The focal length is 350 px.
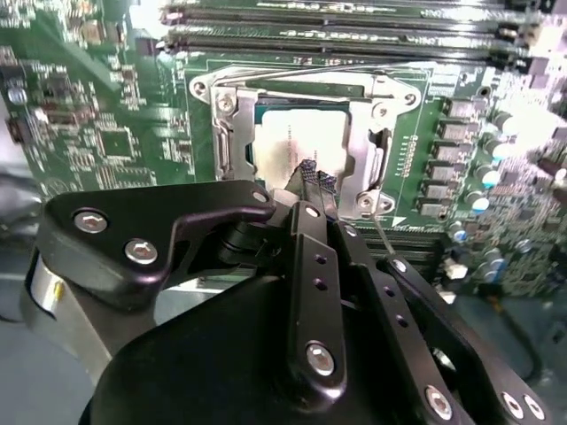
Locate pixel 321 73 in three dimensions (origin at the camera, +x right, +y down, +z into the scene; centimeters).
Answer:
(1.7, -5.9, 15.0)

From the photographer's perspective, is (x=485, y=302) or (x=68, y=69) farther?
(x=485, y=302)

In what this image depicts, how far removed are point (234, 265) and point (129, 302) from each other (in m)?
0.044

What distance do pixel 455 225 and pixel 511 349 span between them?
0.073m

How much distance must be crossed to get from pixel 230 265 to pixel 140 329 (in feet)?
0.144

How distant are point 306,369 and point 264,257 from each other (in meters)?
0.056

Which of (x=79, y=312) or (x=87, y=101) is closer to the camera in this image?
(x=79, y=312)

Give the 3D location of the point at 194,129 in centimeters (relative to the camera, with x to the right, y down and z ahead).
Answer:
(-4.2, -3.9, 16.9)

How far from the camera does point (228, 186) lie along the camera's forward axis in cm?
10.9

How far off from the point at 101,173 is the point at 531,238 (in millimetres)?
237

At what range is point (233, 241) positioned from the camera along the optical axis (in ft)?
0.359

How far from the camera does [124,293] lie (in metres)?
0.067

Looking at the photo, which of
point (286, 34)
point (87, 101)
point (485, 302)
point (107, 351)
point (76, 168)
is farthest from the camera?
point (485, 302)

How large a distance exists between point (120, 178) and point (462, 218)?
0.603ft

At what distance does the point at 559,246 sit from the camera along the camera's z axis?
0.193 metres

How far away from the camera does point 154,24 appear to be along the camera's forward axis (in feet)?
0.428

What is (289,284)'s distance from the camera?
82 millimetres

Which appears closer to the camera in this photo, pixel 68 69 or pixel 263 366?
pixel 263 366

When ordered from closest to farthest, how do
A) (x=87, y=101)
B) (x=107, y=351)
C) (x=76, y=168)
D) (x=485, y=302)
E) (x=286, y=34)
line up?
(x=107, y=351), (x=286, y=34), (x=87, y=101), (x=76, y=168), (x=485, y=302)

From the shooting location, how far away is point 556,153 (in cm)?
16.6

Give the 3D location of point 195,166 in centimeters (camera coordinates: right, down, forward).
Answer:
(-4.4, -2.3, 18.0)

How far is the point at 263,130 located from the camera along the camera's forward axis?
0.160 m

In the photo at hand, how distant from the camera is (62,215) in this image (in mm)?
69
